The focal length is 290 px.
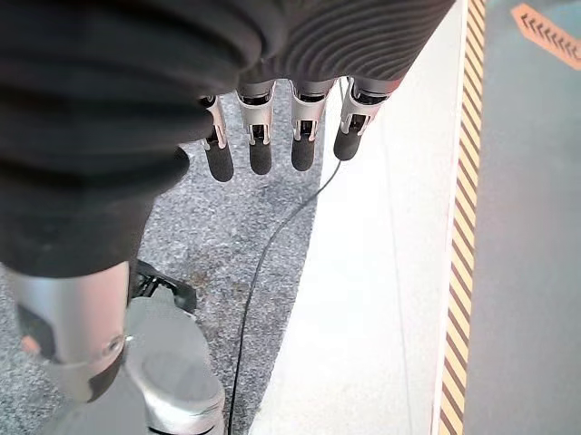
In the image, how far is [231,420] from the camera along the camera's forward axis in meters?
0.560

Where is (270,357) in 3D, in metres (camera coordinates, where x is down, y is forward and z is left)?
(0.256, 0.592, 0.015)

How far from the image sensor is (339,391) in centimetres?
63.9

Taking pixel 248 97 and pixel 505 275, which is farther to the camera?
pixel 505 275

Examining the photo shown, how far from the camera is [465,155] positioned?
87.8cm

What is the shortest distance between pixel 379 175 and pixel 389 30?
0.728 meters

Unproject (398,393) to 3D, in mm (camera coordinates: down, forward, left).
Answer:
(378, 681, -282)

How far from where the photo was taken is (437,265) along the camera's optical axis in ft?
2.506

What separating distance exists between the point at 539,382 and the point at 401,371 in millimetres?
467

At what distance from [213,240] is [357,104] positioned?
1.583 ft

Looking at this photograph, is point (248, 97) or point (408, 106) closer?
point (248, 97)

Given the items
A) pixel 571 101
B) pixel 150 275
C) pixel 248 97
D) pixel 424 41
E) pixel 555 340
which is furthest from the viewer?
pixel 571 101

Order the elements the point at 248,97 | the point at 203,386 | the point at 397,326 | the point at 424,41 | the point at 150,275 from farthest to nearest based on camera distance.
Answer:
1. the point at 397,326
2. the point at 150,275
3. the point at 203,386
4. the point at 248,97
5. the point at 424,41

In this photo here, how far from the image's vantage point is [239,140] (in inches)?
24.61

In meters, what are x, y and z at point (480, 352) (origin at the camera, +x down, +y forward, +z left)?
(0.314, 0.764, -0.536)

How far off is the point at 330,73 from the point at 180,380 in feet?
0.825

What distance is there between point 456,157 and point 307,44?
3.153 feet

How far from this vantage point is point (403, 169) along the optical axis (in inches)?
31.06

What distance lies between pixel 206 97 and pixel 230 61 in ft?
0.037

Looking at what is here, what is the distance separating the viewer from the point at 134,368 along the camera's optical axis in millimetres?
228

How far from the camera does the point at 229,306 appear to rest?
0.570 metres

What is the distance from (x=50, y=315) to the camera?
0.229 ft
